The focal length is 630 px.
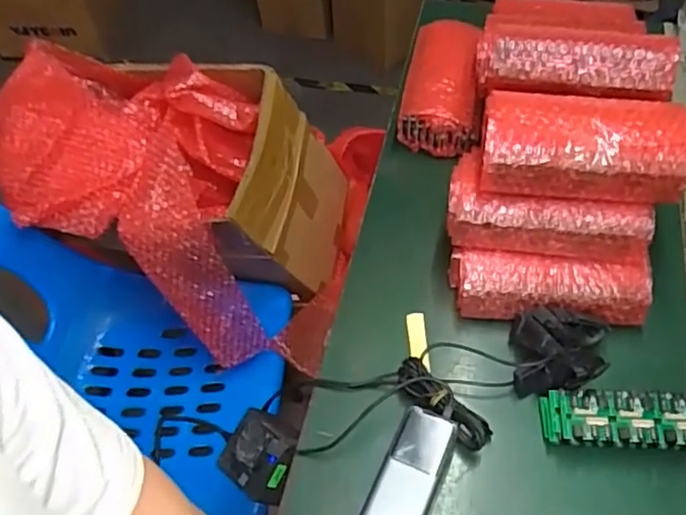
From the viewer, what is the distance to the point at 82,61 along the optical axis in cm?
106.6

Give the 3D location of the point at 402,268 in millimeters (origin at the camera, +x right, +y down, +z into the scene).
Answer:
(82, 15, 857)

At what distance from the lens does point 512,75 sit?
706mm

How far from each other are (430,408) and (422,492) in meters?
0.088

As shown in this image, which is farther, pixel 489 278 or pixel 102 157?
pixel 102 157

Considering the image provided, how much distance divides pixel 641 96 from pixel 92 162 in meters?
0.750

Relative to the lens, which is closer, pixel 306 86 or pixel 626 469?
pixel 626 469

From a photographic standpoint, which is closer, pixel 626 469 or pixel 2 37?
pixel 626 469

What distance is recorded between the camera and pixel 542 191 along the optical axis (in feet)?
2.074

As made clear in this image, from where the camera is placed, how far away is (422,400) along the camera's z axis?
61.7 centimetres

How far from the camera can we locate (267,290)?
111.6cm

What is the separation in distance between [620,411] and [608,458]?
0.057m

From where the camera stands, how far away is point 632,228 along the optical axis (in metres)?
0.615

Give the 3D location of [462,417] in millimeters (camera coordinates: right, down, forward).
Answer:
(117, 156, 600)

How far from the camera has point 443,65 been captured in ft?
3.240

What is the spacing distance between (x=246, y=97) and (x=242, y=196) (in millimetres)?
164

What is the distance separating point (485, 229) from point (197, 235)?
16.24 inches

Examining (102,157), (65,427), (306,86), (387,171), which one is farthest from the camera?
(306,86)

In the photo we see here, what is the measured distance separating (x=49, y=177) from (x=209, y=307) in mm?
296

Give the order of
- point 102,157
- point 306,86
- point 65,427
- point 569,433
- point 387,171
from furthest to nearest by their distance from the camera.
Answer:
1. point 306,86
2. point 102,157
3. point 387,171
4. point 569,433
5. point 65,427

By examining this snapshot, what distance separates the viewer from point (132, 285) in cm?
109.1

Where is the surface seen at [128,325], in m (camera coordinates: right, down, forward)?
(-0.354, 0.115, 1.085)

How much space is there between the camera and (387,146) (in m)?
0.854
